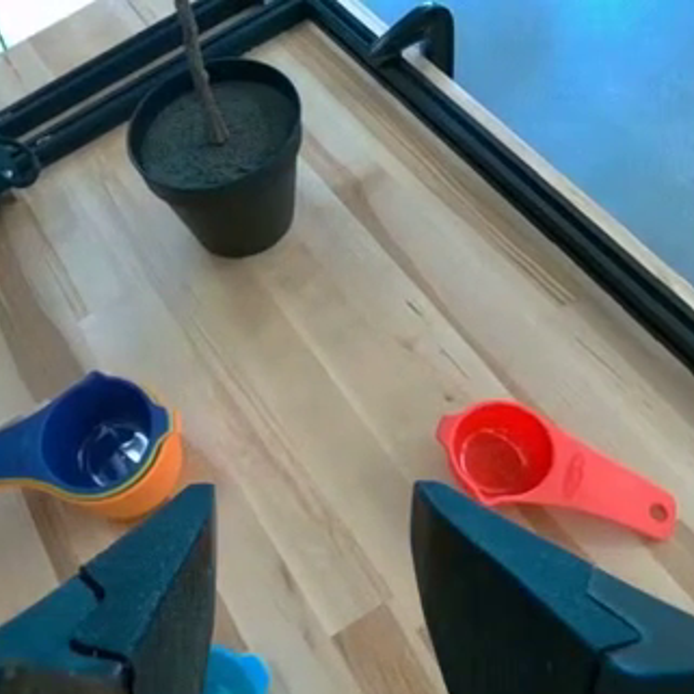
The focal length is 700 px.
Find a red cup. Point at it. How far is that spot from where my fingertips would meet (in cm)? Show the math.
Where the fingertips would meet: pixel (324, 510), depth ≈ 10.9 cm
Red cup: pixel (524, 463), depth ≈ 41.5 cm
Ahead = object depth - fingertip depth = 41.5 - 10.9 = 30.6 cm
Right of the fingertips ≈ 14.8 cm
Down from the fingertips ≈ 2.5 cm
Total distance = √(ahead² + right² + down²) = √(30.6² + 14.8² + 2.5²) = 34.1 cm
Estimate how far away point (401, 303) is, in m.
0.492
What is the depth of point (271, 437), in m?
0.467
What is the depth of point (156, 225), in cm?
57.1
